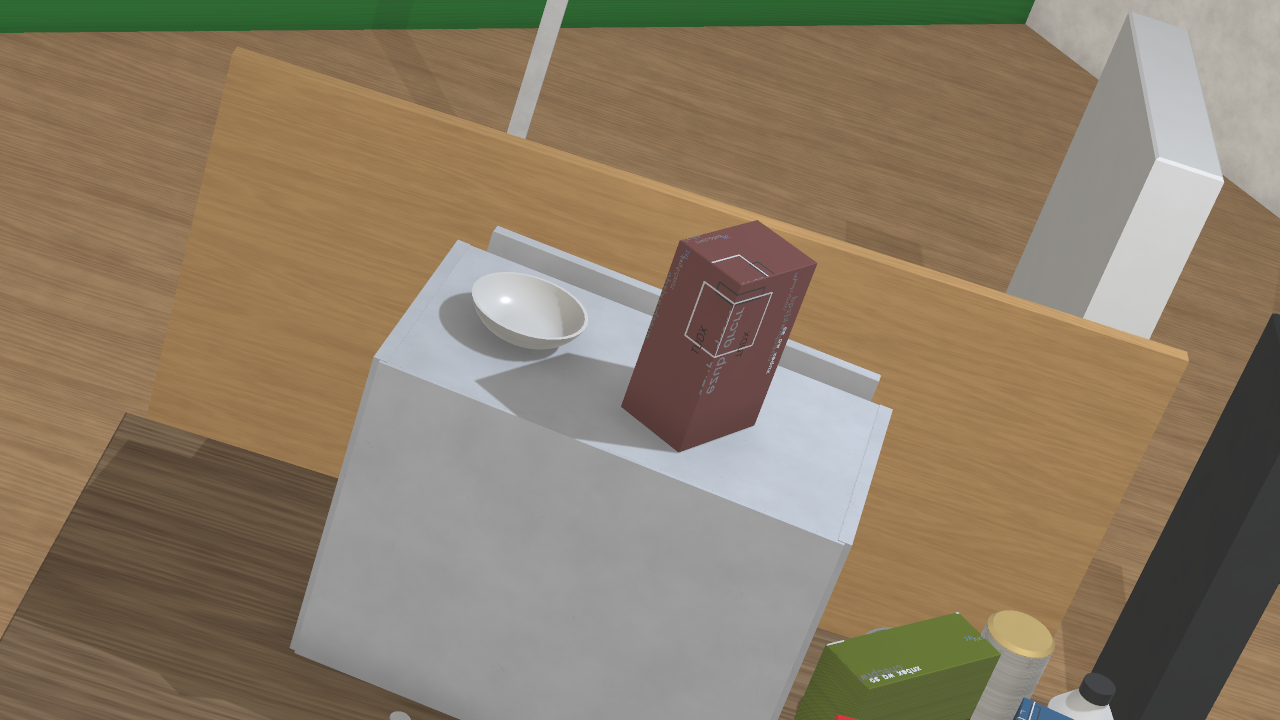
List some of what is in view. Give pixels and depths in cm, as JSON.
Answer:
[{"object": "box", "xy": [717, 334], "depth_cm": 194.8}]

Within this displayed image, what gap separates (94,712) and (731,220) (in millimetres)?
798

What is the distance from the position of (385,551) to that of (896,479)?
68.0cm

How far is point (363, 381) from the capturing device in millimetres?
2557

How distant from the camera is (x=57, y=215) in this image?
391.5 cm

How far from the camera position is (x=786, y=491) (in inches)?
78.84

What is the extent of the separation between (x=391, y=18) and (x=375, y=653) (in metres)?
2.886

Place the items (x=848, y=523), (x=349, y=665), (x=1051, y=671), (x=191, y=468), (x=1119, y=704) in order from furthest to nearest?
(x=1051, y=671) → (x=1119, y=704) → (x=191, y=468) → (x=349, y=665) → (x=848, y=523)

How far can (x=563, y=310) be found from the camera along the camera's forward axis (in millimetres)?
2109

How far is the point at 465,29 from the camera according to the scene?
195.25 inches

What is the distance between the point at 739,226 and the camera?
200.3cm

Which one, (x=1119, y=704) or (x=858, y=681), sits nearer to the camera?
(x=858, y=681)

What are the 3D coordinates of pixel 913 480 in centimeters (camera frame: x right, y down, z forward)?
(28.2, 12.4, 254.7)

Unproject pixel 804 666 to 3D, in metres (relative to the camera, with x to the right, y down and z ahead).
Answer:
(0.156, 0.290, 2.341)

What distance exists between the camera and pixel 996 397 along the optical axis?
2.489 m

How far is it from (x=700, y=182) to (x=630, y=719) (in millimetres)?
2689

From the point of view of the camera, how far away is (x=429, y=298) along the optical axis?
2.089m

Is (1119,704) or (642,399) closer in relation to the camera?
(642,399)
